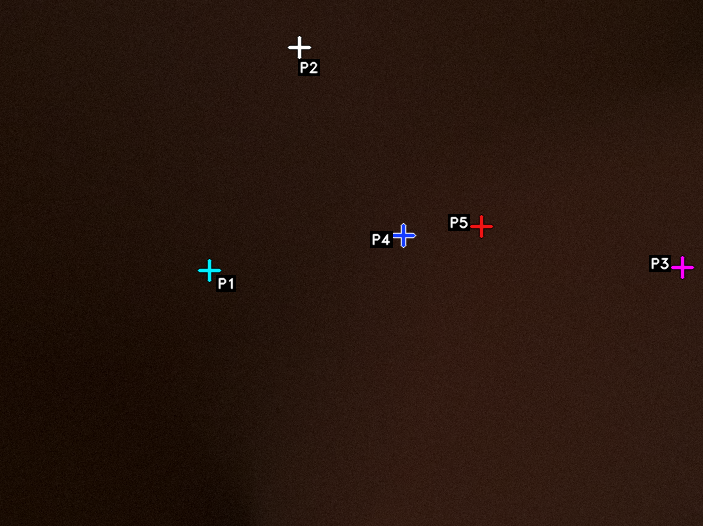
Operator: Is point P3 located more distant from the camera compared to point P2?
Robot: yep
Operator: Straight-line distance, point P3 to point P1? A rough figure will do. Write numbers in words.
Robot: seven centimetres
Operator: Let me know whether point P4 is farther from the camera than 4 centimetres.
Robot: yep
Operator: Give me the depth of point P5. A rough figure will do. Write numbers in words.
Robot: ten centimetres
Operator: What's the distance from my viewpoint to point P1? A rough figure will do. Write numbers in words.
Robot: eight centimetres
